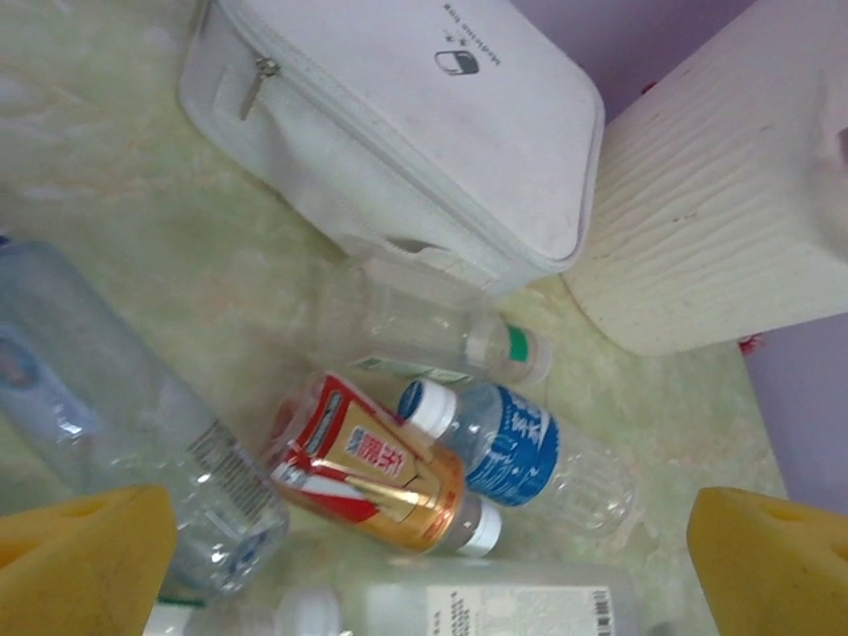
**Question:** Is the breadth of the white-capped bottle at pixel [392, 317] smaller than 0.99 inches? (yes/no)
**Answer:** No.

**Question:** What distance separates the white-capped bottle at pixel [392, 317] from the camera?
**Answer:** 10.7 inches.

